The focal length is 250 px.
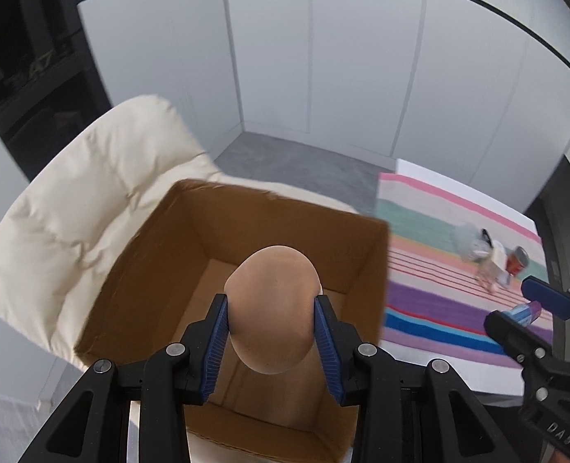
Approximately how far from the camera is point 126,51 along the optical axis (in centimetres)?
56.5

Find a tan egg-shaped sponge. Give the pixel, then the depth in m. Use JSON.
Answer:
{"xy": [273, 305], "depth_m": 0.113}

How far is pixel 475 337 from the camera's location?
35.5cm

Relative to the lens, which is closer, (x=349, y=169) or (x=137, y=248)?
(x=137, y=248)

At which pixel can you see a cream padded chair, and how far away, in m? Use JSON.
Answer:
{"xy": [77, 207], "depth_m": 0.321}

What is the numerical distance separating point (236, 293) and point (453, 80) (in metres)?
1.194

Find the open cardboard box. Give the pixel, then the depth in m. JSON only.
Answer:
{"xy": [188, 224], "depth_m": 0.392}

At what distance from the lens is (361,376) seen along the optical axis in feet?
0.221

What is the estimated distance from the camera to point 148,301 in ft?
1.117

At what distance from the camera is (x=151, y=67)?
2.302 ft

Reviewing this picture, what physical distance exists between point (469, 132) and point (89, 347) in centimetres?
142.8

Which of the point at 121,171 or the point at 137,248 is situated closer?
the point at 137,248

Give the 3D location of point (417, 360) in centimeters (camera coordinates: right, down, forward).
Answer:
(22.9, 21.5, 34.5)

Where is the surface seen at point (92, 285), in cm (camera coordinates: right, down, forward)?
(-34.1, 9.4, 34.6)

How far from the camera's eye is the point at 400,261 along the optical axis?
45.5cm

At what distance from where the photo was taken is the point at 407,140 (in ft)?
3.614

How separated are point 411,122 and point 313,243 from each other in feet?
3.366

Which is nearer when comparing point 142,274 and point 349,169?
point 142,274

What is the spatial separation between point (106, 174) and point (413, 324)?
0.609 m

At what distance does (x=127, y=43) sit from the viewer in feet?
1.803
